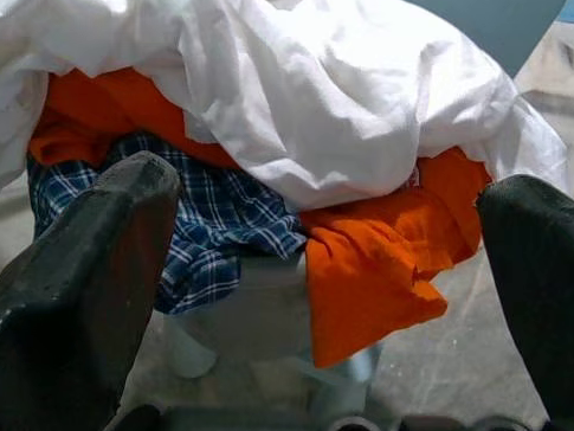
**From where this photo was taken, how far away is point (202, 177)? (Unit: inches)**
13.4

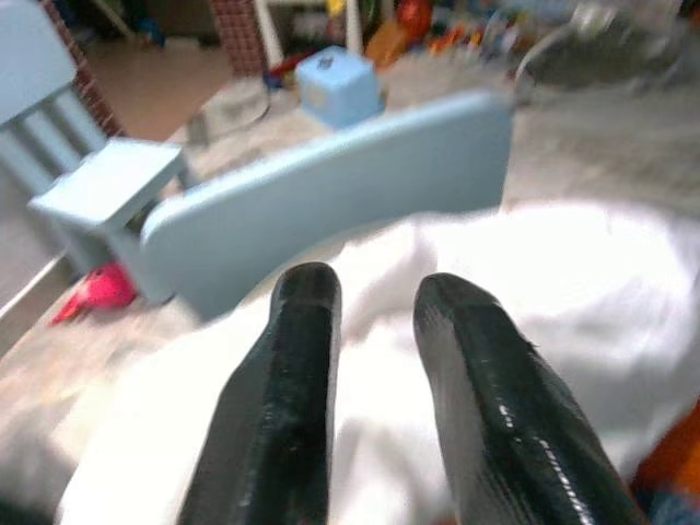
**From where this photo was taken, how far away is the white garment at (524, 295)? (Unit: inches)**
9.9

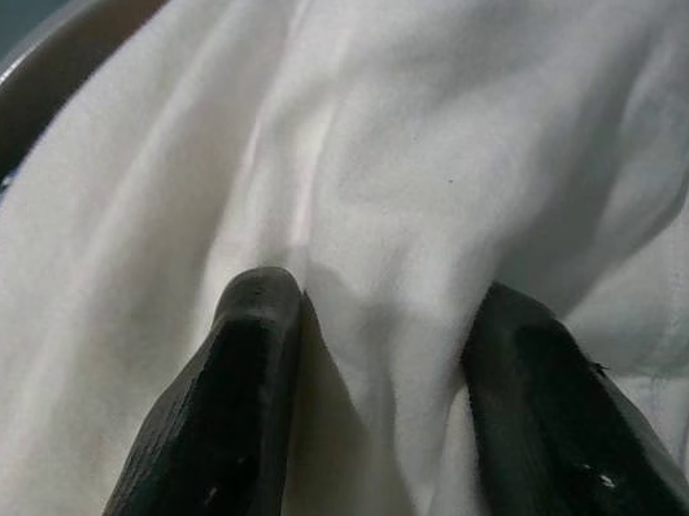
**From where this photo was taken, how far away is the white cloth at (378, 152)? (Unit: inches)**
3.8

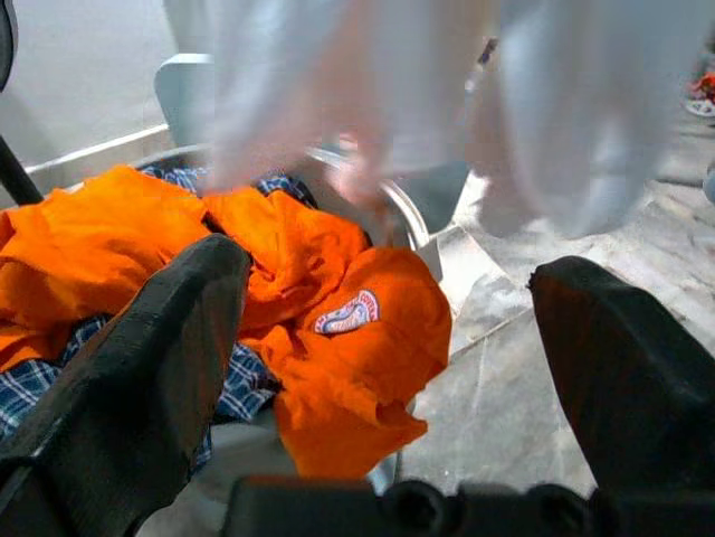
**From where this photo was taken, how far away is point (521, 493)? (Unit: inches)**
2.1

